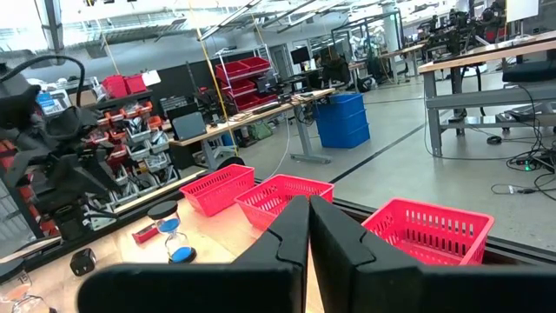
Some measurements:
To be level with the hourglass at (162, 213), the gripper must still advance 27.1cm.
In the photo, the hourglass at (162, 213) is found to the left of the gripper.
